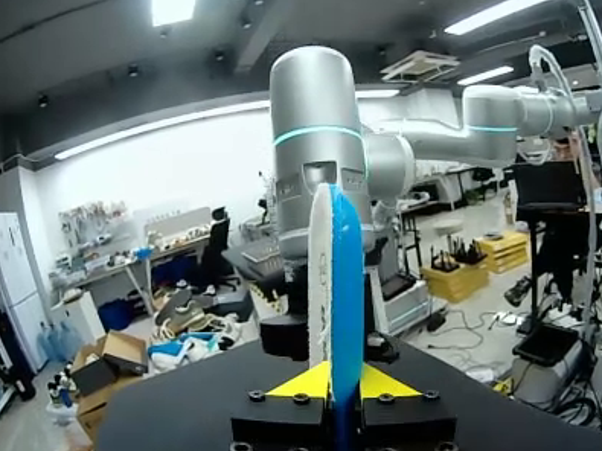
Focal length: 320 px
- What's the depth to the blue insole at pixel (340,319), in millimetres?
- 96 millimetres.
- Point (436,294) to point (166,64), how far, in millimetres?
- 4432 millimetres.
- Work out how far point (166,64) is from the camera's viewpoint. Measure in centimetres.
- 391.2 centimetres.
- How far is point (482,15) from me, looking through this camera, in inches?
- 97.1 inches.
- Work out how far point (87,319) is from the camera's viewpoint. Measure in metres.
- 2.846 metres.
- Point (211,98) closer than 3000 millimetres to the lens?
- No.
